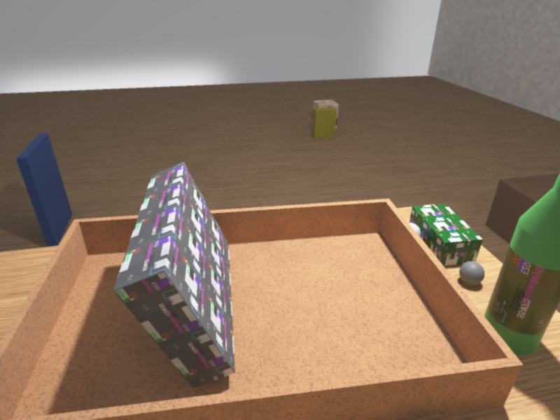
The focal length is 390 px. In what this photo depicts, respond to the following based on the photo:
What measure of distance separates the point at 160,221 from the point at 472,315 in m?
0.424

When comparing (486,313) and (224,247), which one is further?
(224,247)

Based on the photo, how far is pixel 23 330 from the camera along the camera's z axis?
0.499 m

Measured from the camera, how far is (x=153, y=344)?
21.83 inches

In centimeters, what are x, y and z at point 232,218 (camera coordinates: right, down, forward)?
(-9.0, 1.5, 74.4)

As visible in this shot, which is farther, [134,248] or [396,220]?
[396,220]

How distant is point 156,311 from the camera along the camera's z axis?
1.390 feet

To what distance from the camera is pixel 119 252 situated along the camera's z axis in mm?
745

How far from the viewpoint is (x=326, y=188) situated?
2379 millimetres

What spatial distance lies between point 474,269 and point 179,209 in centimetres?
48.8

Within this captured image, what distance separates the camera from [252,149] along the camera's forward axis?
9.639 ft

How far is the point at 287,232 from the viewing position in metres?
0.779

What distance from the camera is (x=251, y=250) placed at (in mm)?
753

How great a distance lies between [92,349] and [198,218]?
0.234 m

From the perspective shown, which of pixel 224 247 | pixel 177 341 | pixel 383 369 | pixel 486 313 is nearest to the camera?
pixel 177 341

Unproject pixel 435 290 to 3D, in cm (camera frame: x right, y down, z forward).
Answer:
(24.1, 12.5, 60.6)

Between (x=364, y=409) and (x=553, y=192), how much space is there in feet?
1.105

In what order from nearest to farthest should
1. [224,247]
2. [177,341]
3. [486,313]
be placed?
1. [177,341]
2. [486,313]
3. [224,247]

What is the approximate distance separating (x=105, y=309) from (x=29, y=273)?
0.194 meters

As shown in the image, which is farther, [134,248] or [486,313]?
[486,313]

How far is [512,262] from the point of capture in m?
0.507

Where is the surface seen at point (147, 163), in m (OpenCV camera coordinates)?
(-0.917, -0.322, 2.698)

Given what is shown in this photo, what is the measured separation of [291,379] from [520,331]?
0.315 meters
